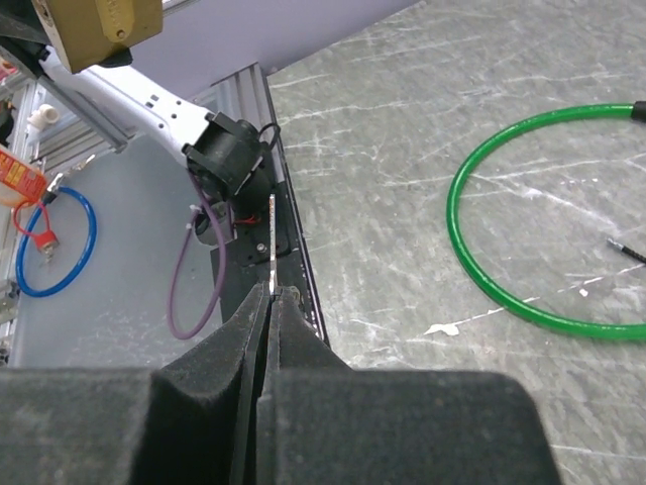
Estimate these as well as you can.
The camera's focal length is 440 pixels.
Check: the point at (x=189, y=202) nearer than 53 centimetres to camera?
nope
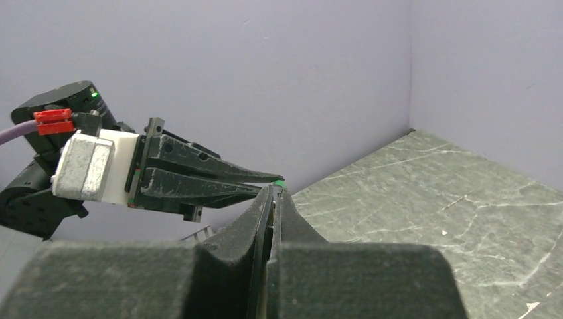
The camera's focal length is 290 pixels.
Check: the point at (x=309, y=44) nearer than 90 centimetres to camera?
yep
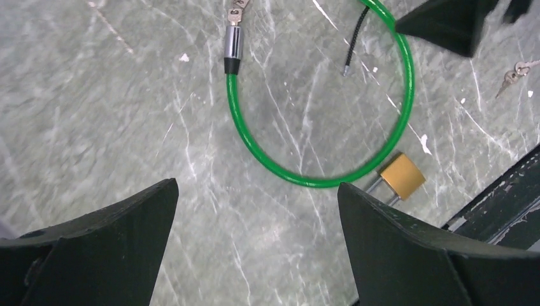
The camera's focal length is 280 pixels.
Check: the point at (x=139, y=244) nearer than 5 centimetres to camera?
nope
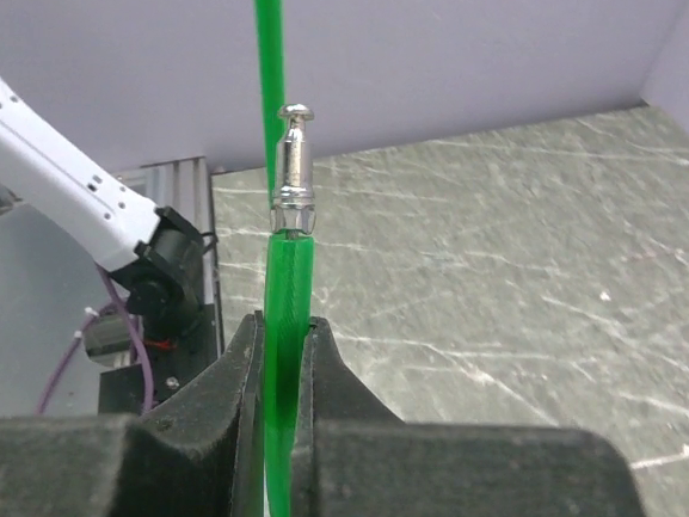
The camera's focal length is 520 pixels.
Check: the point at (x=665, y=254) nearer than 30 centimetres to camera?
nope
